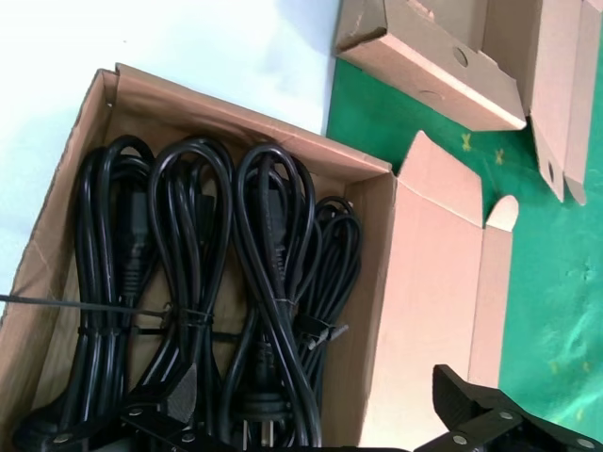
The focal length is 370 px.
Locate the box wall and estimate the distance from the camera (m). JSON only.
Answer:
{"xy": [377, 310], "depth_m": 0.252}

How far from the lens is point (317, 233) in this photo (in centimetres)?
24.7

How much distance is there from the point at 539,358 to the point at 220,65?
444mm

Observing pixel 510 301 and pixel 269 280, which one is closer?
pixel 269 280

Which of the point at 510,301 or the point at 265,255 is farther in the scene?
the point at 510,301

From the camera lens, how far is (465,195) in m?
0.336

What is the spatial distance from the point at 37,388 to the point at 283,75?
0.244 meters

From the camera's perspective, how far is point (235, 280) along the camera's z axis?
0.781 feet

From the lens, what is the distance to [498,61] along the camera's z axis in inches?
14.23

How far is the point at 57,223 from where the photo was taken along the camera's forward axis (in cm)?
16.8

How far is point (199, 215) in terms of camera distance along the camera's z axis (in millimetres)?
202

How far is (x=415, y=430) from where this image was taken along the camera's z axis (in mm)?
269

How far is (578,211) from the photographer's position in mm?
459

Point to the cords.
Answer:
(253, 259)

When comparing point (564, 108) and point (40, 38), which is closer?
point (40, 38)

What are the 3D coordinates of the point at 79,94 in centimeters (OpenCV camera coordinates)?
(-12.6, -7.5, 20.5)

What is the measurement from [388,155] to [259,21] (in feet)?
0.467

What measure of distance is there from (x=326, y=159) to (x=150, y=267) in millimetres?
128

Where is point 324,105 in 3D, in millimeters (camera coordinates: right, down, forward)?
(16, -95, 285)
